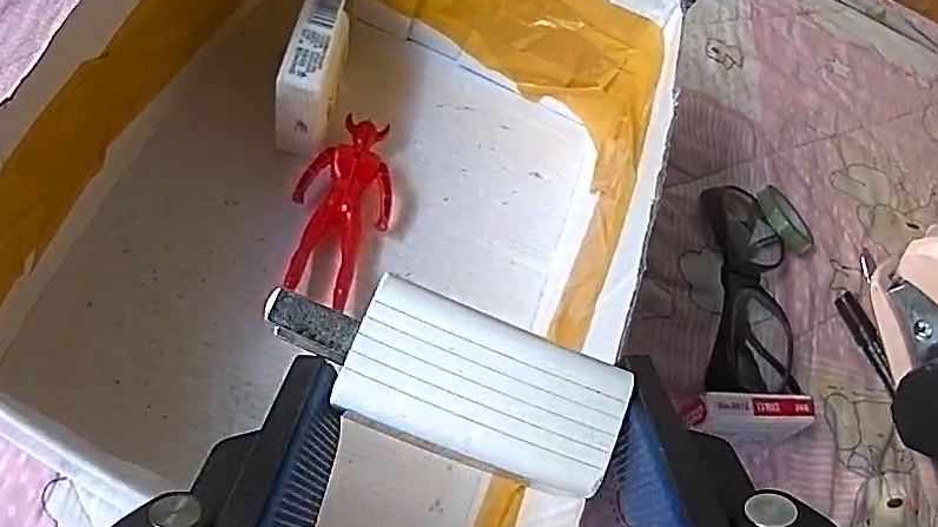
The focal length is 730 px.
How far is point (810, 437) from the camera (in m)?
0.364
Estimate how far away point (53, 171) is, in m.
0.267
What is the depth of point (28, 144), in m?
0.241
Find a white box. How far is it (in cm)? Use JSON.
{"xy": [88, 267], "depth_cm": 30.2}
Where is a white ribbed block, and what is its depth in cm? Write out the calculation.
Location: (435, 373)
Edges: (355, 339), (613, 445)
Size in the image = √((613 − 355)² + (445 − 339)²) = 279 px
Real size ≈ 4.1 cm
Distance from the camera = focal length × real size / size in the image = 730 × 4.1 / 279 = 10.7 cm
